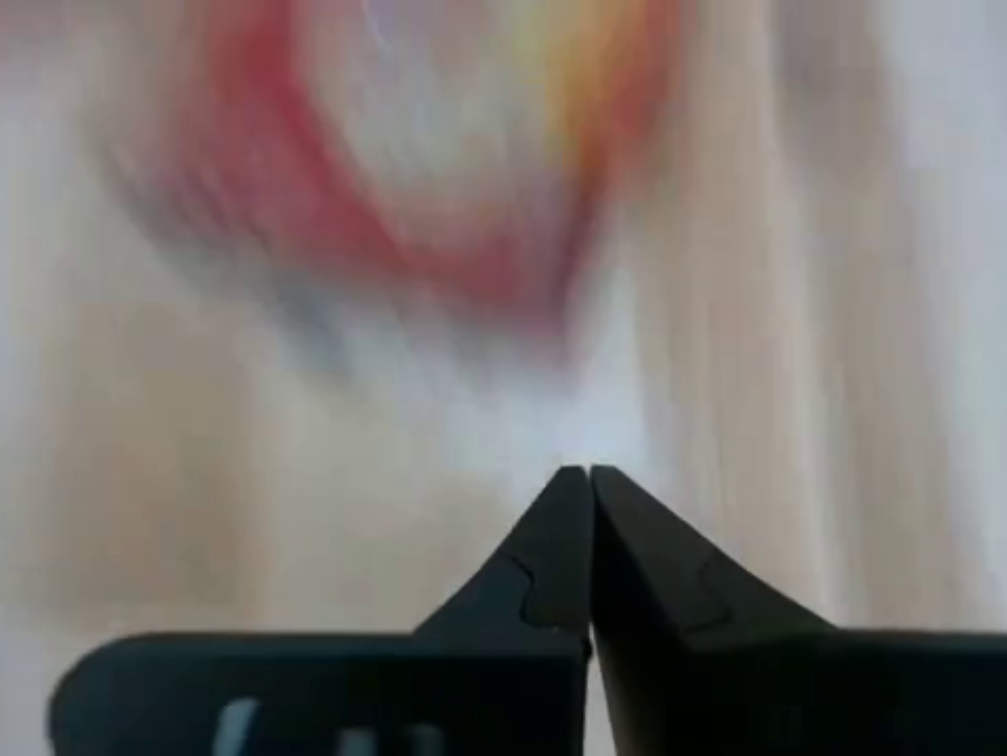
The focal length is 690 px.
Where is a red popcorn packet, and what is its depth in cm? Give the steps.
Pixel: (393, 137)
Edges: (120, 161), (628, 161)
Size in pixels = 628 - 120 = 508 px
Actual size ~ 11.4 cm
Depth = focal length * actual size / size in pixels = 690 * 11.4 / 508 = 15.5 cm
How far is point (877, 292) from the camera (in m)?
0.166
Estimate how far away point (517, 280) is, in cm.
15.5
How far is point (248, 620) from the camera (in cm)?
13.7
